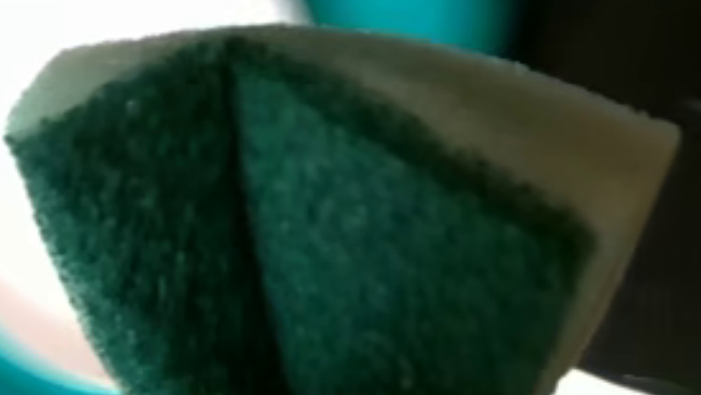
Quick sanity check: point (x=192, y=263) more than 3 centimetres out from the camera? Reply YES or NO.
YES
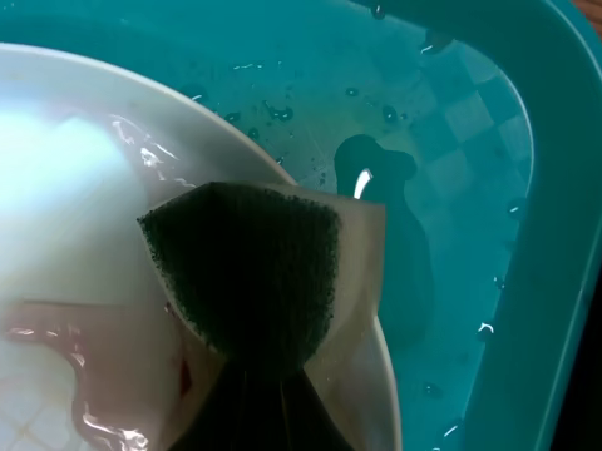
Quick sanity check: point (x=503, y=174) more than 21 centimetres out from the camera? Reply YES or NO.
NO
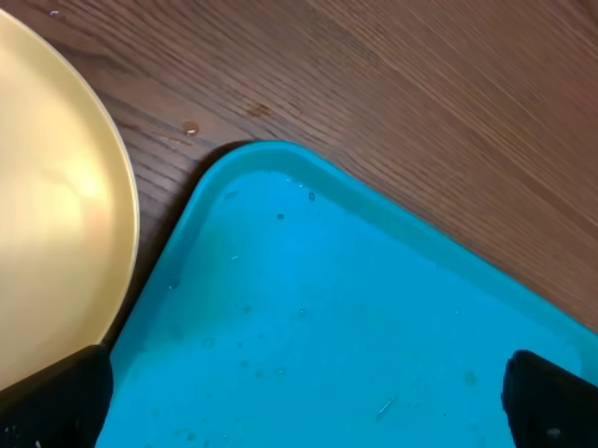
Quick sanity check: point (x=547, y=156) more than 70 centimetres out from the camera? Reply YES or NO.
NO
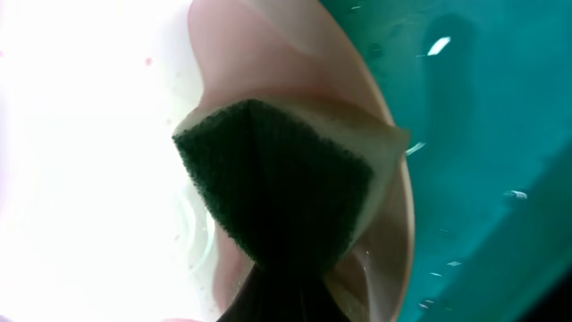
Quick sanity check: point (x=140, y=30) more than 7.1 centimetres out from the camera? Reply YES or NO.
YES
